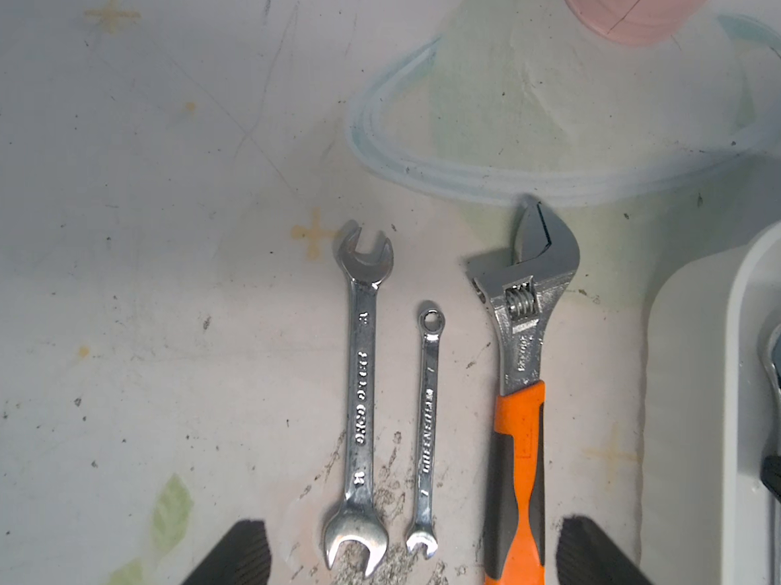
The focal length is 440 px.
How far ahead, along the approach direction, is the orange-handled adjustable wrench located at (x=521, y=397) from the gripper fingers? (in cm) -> 10
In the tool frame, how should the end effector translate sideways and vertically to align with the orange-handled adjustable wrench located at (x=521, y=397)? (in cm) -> right by 5, then down by 6
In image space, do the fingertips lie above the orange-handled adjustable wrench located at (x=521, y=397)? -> no
